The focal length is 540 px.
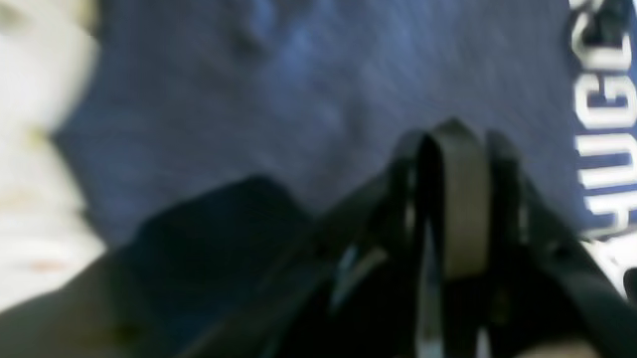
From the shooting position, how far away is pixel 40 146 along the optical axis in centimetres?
17.3

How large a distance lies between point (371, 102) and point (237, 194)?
6.4 cm

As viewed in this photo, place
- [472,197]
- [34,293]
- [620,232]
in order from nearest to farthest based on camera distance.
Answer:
[472,197], [34,293], [620,232]

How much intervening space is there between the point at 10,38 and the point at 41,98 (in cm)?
1.9

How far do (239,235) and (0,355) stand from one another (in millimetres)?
66

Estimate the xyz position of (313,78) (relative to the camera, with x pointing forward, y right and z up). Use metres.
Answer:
(0.207, 0.000, 0.037)

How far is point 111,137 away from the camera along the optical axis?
0.18m

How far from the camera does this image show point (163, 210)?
177 mm

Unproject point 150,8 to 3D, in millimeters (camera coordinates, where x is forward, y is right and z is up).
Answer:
(194, -51, 54)

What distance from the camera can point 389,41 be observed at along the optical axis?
0.747ft

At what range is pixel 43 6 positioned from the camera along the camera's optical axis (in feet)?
0.61

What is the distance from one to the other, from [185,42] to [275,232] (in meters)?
0.07

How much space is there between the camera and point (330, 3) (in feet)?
0.72

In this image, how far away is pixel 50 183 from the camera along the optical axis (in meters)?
0.17

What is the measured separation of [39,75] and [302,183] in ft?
0.26

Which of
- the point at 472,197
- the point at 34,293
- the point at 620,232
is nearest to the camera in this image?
the point at 472,197

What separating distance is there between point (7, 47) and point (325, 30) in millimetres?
98

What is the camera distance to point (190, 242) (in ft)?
0.58

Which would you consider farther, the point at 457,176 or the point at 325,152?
the point at 325,152

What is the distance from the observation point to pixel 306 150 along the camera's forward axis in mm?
198

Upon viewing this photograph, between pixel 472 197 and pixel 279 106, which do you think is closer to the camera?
pixel 472 197

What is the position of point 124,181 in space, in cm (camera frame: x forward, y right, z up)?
(17.6, -5.4, -0.1)

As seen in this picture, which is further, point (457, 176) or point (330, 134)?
point (330, 134)
